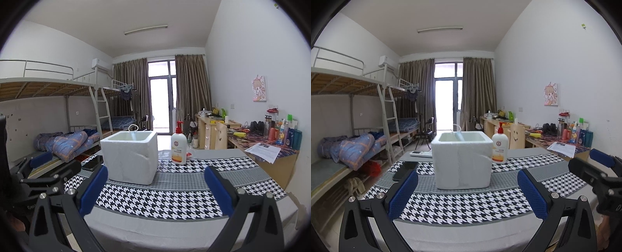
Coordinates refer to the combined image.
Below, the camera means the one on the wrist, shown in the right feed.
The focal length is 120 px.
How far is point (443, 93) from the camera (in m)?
3.773
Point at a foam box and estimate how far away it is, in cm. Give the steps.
Position in the image: (463, 160)
Endpoints: (432, 160), (491, 158)
Span in pixels = √((491 - 432)² + (160 - 158)²) = 59 px
Physical span ≈ 17.3 cm
Depth = focal length × physical span / span in pixels = 120 × 17.3 / 59 = 35.2 cm
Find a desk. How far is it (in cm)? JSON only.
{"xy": [467, 228], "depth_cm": 21.1}
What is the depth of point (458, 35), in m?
2.489
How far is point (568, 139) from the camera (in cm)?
91.8
